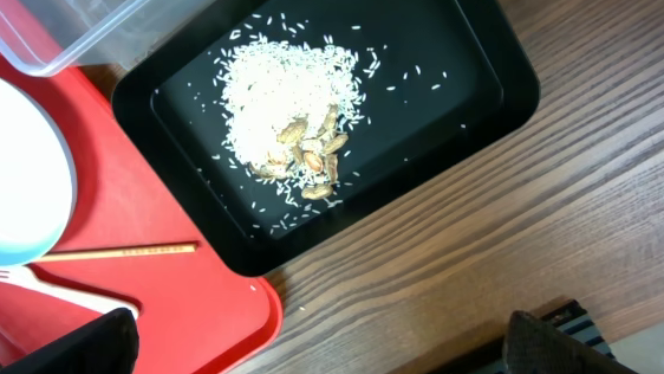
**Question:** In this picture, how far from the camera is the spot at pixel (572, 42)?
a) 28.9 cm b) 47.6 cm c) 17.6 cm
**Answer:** a) 28.9 cm

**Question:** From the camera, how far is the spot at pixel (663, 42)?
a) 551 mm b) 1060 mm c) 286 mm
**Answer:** c) 286 mm

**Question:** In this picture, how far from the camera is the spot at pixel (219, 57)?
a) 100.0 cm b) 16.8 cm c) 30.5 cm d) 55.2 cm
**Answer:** c) 30.5 cm

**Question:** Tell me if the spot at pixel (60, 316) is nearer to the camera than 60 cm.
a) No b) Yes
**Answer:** b) Yes

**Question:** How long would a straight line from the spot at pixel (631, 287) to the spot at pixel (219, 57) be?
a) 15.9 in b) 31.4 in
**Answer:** a) 15.9 in

